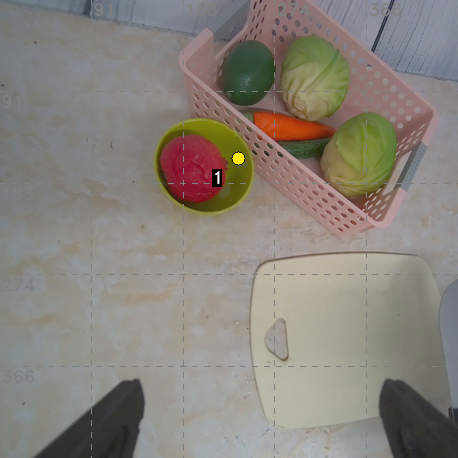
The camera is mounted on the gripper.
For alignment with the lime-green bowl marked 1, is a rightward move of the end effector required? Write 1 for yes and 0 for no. 0
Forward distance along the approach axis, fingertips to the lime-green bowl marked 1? Approx. 26.1 centimeters.
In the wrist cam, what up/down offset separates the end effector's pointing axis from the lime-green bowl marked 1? Up: 3.0 centimeters.
